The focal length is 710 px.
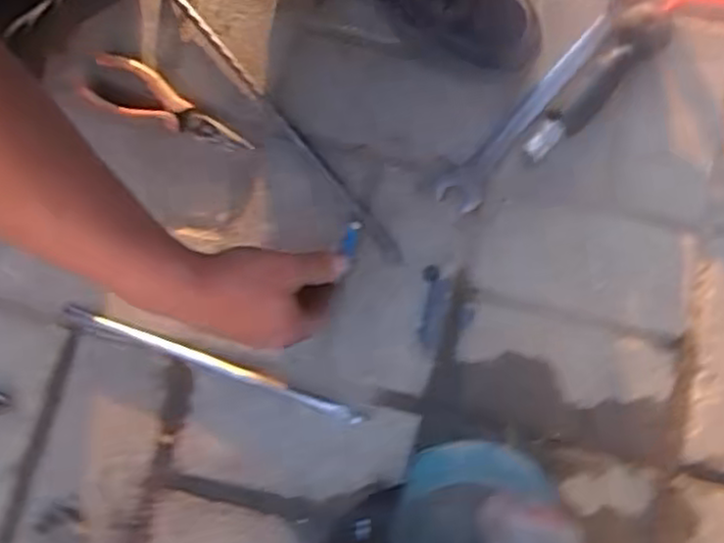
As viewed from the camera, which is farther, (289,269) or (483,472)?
(289,269)

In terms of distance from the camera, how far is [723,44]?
0.599m

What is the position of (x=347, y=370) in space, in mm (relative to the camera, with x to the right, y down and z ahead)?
(-9, 79, 604)

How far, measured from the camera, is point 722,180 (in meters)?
0.584

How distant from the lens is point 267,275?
0.483 metres

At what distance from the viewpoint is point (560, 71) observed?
588 mm

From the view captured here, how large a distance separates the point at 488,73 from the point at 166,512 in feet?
1.449

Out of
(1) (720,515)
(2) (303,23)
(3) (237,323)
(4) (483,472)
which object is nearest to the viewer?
(4) (483,472)

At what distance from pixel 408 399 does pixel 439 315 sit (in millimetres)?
73

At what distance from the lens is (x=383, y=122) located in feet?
1.998

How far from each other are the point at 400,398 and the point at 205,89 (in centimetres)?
31.6

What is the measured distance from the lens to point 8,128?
37.4 cm

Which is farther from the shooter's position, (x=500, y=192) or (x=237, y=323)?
(x=500, y=192)

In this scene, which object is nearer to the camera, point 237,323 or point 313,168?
point 237,323

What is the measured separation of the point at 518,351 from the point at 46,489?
38.6 centimetres

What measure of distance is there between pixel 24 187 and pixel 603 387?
1.450 feet

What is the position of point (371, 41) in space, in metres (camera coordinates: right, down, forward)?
(0.010, -0.204, 0.615)

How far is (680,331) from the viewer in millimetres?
578

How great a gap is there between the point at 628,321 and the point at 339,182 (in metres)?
0.272

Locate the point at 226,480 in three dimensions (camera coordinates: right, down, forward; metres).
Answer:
(-0.103, 0.162, 0.604)

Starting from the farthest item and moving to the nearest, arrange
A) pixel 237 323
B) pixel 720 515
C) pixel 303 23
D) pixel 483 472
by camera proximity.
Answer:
pixel 303 23 → pixel 720 515 → pixel 237 323 → pixel 483 472

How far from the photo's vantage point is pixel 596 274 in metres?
0.590

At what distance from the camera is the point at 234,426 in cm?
60.9
